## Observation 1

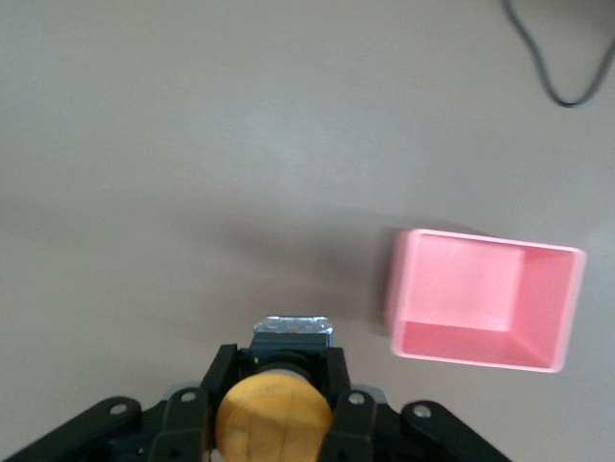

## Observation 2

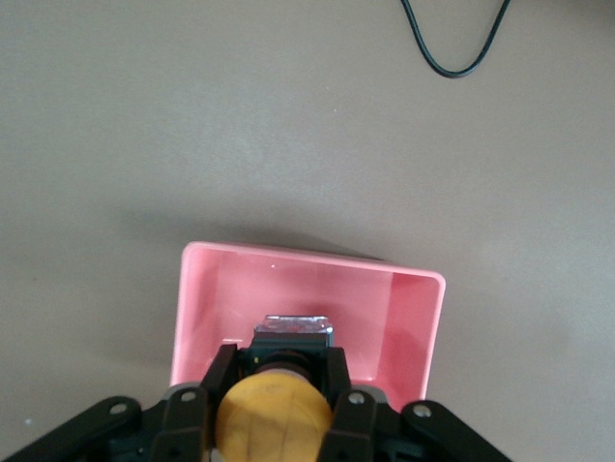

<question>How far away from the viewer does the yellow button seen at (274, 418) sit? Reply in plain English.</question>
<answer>The range from the camera to the yellow button seen at (274, 418) is 4.6 inches.</answer>
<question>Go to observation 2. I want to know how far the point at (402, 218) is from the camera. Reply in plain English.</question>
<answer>Judging by eye, the point at (402, 218) is 10.9 inches from the camera.</answer>
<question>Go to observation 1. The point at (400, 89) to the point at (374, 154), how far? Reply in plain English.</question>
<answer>A straight line from the point at (400, 89) to the point at (374, 154) would be 2.6 inches long.</answer>
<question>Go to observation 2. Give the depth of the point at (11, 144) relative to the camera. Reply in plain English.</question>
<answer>Looking through the camera, the point at (11, 144) is about 10.0 inches away.</answer>
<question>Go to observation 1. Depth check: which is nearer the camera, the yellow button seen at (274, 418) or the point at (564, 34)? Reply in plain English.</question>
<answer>Between the yellow button seen at (274, 418) and the point at (564, 34), the lens is nearest to the yellow button seen at (274, 418).</answer>
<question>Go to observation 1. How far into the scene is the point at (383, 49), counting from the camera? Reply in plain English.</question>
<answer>The point at (383, 49) lies at roughly 13.9 inches from the camera.</answer>
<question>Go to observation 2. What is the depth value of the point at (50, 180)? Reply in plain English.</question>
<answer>The point at (50, 180) lies at roughly 10.1 inches from the camera.</answer>
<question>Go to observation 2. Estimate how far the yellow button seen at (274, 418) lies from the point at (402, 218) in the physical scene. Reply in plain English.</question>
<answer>The segment joining the point at (402, 218) and the yellow button seen at (274, 418) has a length of 7.5 inches.</answer>
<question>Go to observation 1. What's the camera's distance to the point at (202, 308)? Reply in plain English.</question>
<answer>The distance from the camera to the point at (202, 308) is 14.9 inches.</answer>
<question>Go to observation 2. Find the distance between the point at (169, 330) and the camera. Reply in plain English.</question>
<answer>The range from the camera to the point at (169, 330) is 10.7 inches.</answer>
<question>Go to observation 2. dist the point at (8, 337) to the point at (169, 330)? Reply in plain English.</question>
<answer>The point at (8, 337) and the point at (169, 330) are 4.4 inches apart.</answer>
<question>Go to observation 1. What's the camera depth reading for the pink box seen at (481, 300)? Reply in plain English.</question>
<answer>The pink box seen at (481, 300) sits 15.0 inches from the camera.</answer>
